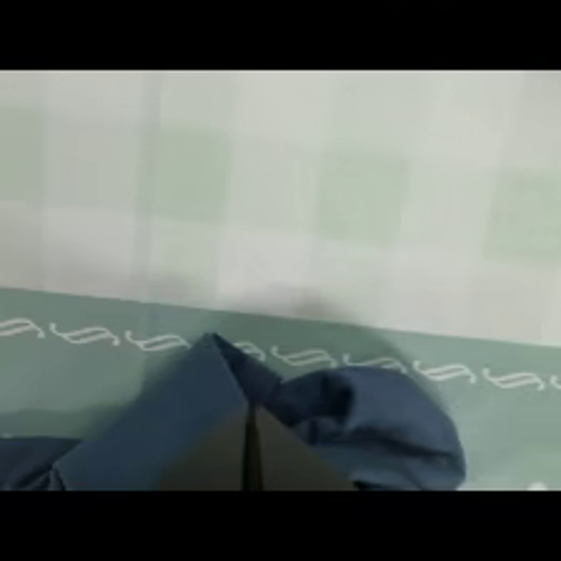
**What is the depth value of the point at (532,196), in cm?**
27.0 cm.

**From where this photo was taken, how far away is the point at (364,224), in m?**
0.270 m.

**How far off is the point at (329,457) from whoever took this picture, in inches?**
10.5 in.

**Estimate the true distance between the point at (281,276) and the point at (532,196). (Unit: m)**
0.123 m.

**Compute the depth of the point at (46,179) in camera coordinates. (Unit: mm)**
258 mm.

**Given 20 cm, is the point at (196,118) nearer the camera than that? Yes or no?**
No.

